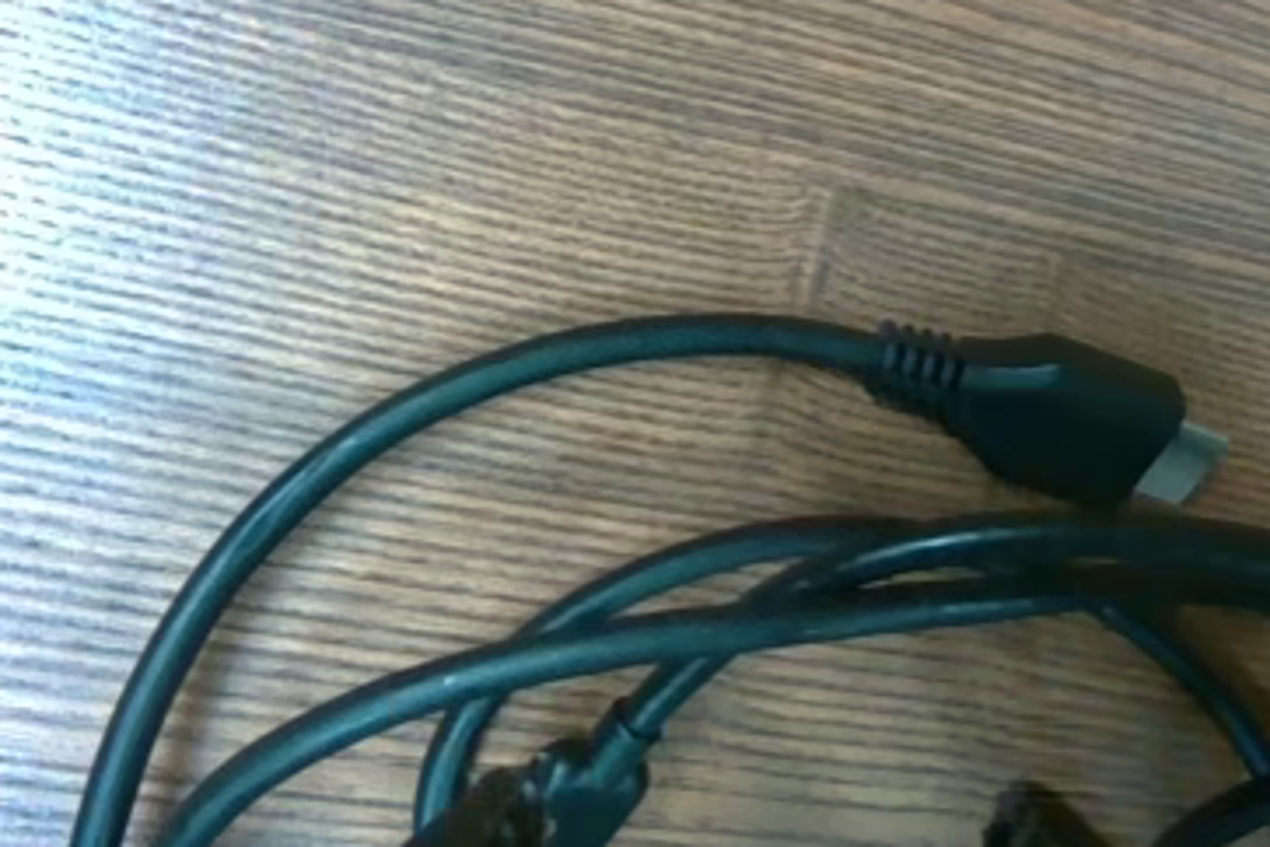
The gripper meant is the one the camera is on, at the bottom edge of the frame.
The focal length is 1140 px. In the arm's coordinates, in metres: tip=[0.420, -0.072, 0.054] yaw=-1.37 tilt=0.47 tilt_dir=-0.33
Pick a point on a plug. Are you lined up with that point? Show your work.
Plug: pixel (1065, 414)
Going straight down, the gripper lands at: (675, 673)
Offset right in the image ≈ 0.053 m
Offset up in the image ≈ 0.033 m
Image right, in the arm's axes = (cos(yaw), sin(yaw)) = (cos(-1.37), sin(-1.37)) = (0.199, -0.980)
Image up, in the arm's axes = (-sin(yaw), cos(yaw)) = (0.980, 0.199)
Move = offset right * image right + offset up * image up = 0.053 * (0.199, -0.980) + 0.033 * (0.980, 0.199) = (0.043, -0.045) m
Target = tip + move = (0.420, -0.072) + (0.043, -0.045) = (0.463, -0.117) m
Length of the move = sqrt(0.043^2 + (-0.045)^2) = 0.062 m
Lined up (within 0.02 m)? 0.062 >= 0.02, so no
